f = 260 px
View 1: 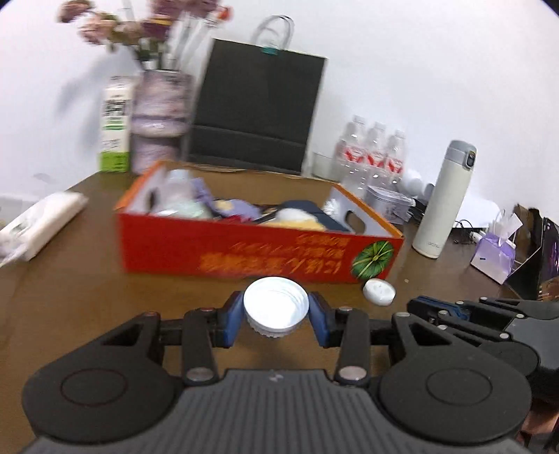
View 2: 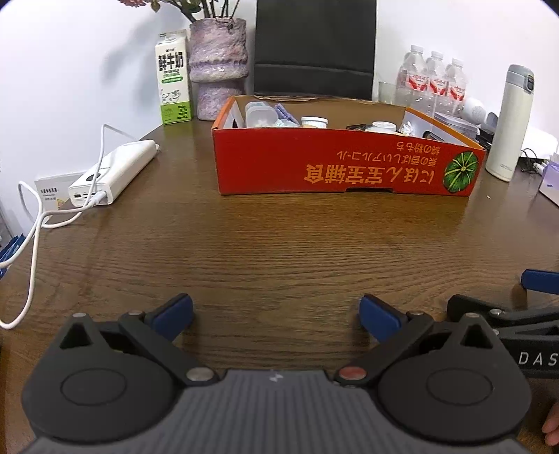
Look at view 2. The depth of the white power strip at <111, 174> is 0.252 m.
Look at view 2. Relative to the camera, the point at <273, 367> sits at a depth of 0.124 m.
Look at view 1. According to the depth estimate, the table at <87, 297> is 0.192 m from the camera.
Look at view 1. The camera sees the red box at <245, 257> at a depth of 0.259 m.
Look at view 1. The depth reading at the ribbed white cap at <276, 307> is 0.138 m.
